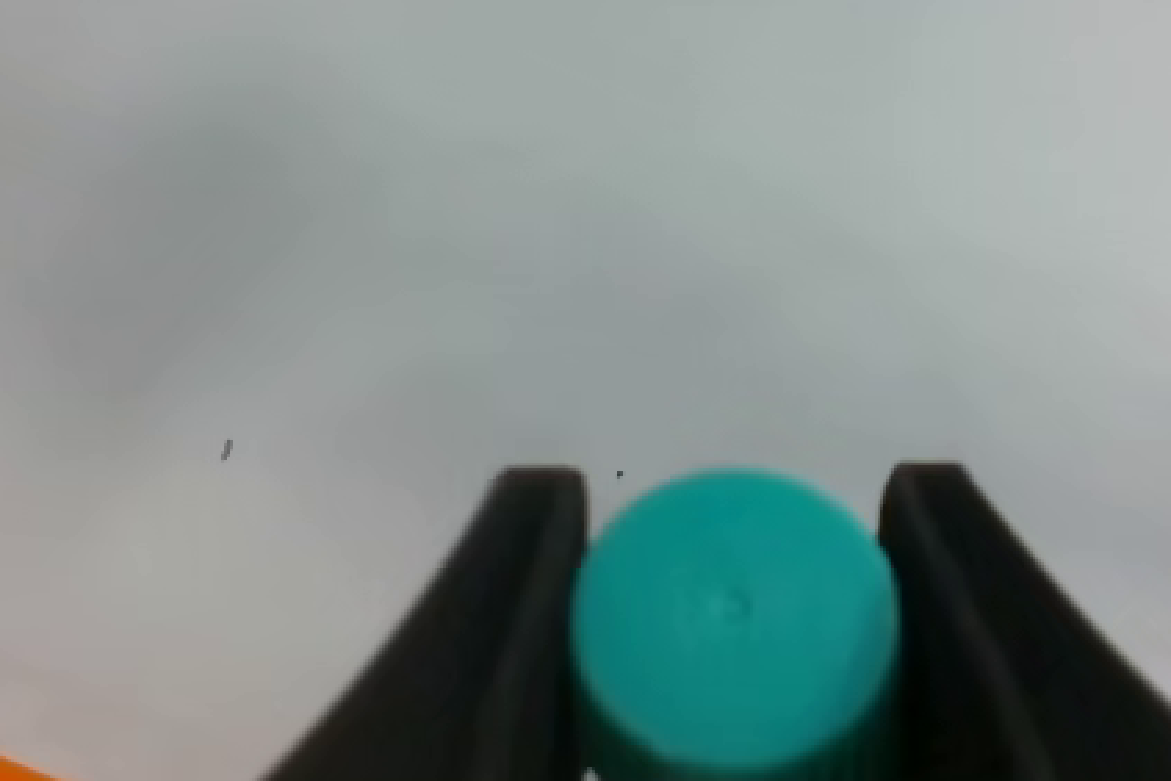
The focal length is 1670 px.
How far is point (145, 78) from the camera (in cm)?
62.9
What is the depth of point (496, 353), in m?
0.540
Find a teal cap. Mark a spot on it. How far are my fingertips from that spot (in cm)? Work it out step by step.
Where the fingertips would meet: at (733, 587), depth ≈ 12.4 cm
Teal cap: at (734, 605), depth ≈ 9.8 cm
Ahead = object depth - fingertip depth = 9.8 - 12.4 = -2.6 cm
Right of the fingertips ≈ -0.1 cm
Down from the fingertips ≈ -0.5 cm
Total distance = √(ahead² + right² + down²) = √((-2.6)² + (-0.1)² + (-0.5)²) = 2.6 cm
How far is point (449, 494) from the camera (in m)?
0.502
